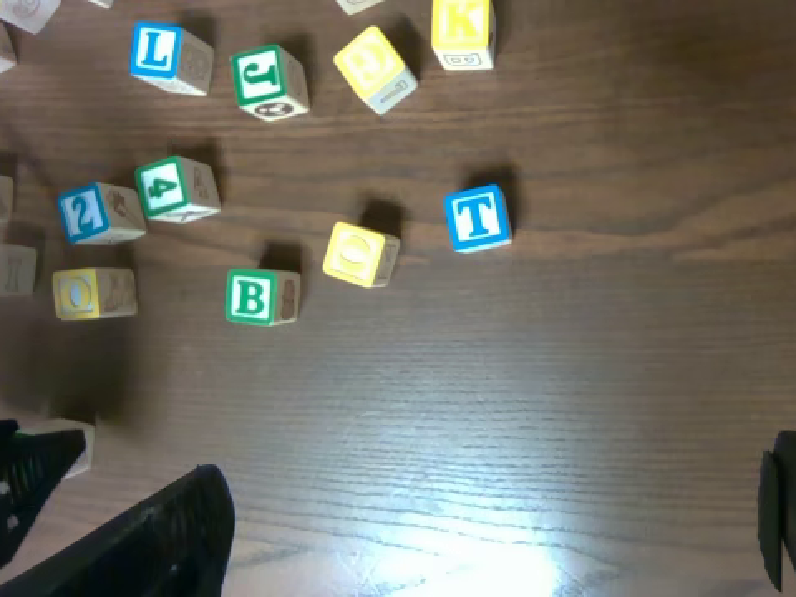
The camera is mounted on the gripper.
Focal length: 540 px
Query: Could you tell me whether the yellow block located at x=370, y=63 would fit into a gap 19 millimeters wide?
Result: No
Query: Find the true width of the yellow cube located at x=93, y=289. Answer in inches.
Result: About 1.2 inches
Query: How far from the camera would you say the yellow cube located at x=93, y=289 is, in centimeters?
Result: About 31.8 centimeters
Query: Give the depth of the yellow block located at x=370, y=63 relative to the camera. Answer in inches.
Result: About 11.3 inches
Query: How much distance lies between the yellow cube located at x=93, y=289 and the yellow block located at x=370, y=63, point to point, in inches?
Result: About 8.3 inches
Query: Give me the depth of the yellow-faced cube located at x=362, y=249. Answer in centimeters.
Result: About 29.4 centimeters
